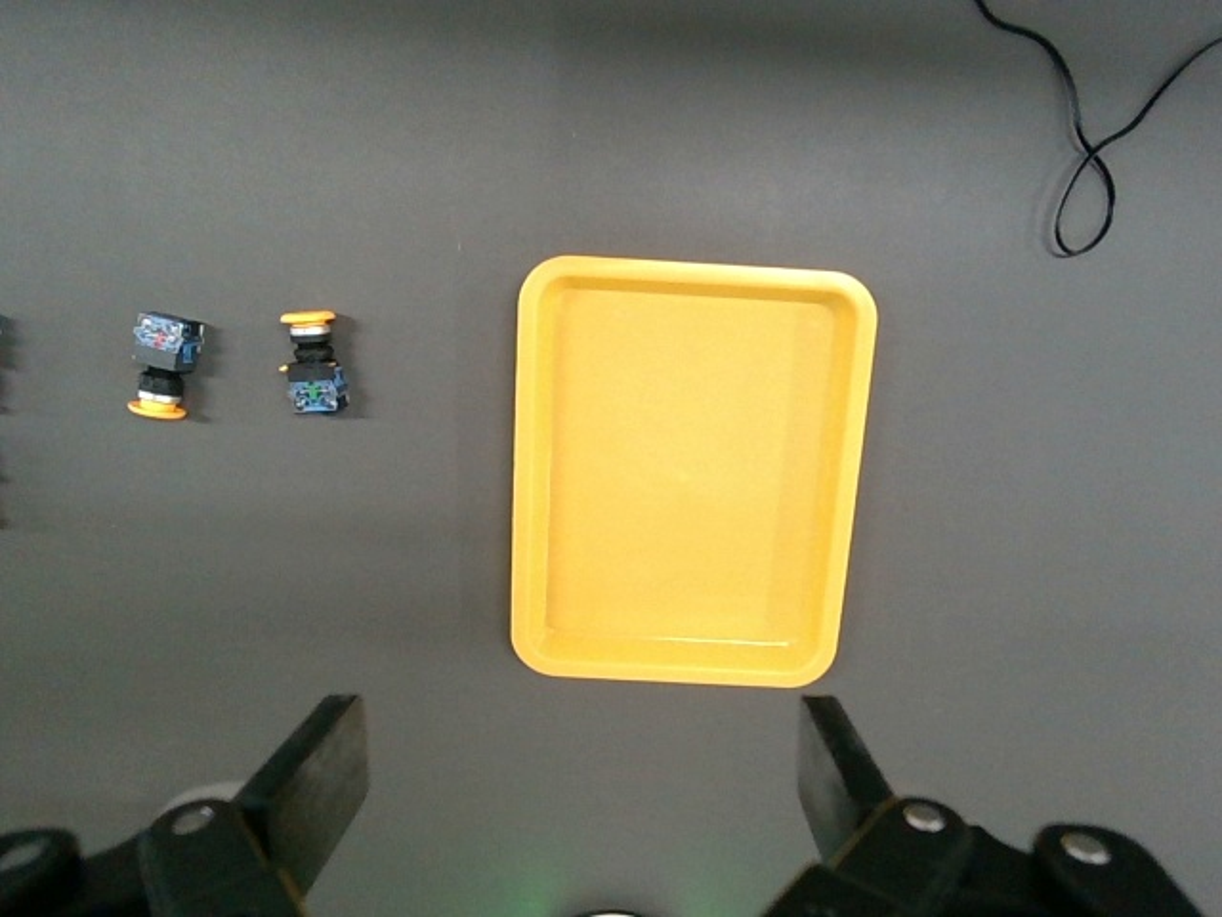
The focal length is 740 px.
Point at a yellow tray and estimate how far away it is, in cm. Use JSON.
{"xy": [690, 430], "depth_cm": 58.9}
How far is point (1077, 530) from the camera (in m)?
0.605
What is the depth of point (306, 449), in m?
0.601
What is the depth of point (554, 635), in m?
0.623
